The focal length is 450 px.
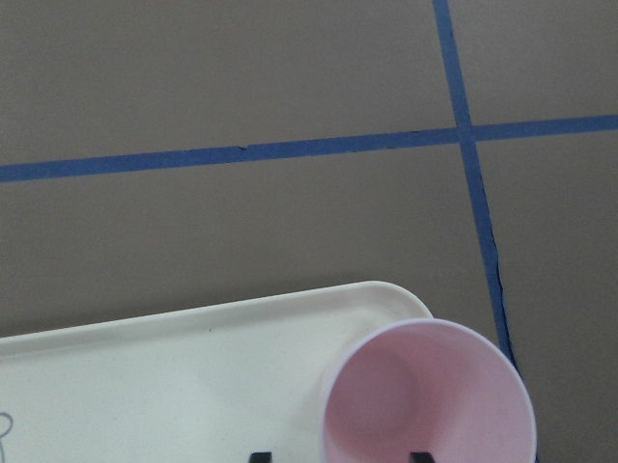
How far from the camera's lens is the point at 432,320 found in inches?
7.62

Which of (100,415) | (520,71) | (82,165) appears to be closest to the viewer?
(100,415)

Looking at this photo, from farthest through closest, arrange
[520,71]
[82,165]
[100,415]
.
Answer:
[520,71], [82,165], [100,415]

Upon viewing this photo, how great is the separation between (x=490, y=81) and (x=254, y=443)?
24.9 centimetres

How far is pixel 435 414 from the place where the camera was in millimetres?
231

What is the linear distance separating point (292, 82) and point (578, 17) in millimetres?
194

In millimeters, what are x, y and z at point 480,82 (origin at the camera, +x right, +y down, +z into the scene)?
(105, -94, 276)

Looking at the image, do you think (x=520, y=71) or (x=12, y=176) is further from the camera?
(x=520, y=71)

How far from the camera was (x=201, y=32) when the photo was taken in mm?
268

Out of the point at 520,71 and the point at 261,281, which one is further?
the point at 520,71

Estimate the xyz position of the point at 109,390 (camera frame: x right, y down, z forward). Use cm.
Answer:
(-10.1, 7.9, 22.7)

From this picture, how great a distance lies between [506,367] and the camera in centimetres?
18.7

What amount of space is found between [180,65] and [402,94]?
0.133 metres

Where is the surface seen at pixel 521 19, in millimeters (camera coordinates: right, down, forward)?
(136, -138, 287)

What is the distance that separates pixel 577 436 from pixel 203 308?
0.697ft

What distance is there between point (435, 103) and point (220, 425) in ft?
0.716

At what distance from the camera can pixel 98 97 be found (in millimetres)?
256

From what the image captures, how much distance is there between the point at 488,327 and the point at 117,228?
8.28 inches

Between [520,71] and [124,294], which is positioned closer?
[124,294]

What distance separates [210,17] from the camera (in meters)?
0.270

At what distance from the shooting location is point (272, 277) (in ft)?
0.802

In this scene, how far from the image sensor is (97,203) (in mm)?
245

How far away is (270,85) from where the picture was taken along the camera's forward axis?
26.5cm
